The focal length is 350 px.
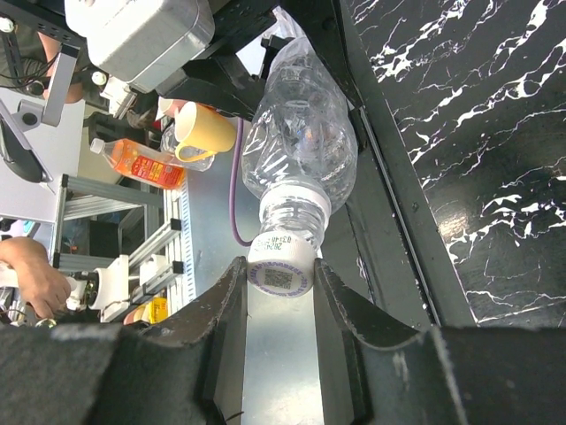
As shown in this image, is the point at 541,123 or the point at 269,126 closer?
the point at 269,126

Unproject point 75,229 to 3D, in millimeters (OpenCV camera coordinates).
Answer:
(-1568, 100, 2553)

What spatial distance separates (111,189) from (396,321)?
2480mm

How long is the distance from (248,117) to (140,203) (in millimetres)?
2358

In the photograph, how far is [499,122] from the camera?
14.26 inches

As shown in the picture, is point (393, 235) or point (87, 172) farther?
point (87, 172)

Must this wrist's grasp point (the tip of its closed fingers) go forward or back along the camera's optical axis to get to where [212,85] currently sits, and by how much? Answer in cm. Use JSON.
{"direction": "forward", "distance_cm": 5.0}

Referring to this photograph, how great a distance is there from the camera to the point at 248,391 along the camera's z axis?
551 millimetres

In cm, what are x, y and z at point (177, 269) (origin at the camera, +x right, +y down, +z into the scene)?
(-24.2, 11.8, 76.8)

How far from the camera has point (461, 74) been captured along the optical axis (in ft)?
1.315

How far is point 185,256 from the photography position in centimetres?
78.3

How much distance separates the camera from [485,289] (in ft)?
1.126

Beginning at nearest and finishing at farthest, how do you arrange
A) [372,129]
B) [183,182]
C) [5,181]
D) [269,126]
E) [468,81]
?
[269,126] < [468,81] < [372,129] < [183,182] < [5,181]

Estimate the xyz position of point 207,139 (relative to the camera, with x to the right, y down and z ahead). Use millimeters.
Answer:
(-154, -150, 675)

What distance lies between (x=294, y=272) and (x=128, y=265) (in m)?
0.933

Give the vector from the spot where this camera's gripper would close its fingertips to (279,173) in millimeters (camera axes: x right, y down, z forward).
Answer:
(-2, -41, 28)

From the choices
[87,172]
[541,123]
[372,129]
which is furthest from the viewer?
[87,172]

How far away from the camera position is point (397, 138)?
450mm

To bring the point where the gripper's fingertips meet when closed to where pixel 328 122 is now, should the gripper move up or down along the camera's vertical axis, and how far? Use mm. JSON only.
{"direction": "up", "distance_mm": 70}

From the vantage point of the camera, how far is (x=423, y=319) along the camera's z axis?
38.1cm

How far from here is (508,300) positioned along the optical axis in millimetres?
327

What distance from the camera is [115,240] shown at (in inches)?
104.78

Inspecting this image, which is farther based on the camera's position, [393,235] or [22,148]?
[22,148]

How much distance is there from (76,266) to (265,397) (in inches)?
69.94

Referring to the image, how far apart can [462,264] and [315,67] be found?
0.866ft

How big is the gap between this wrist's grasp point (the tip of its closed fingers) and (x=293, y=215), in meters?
0.021

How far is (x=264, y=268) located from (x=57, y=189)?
7.691 feet
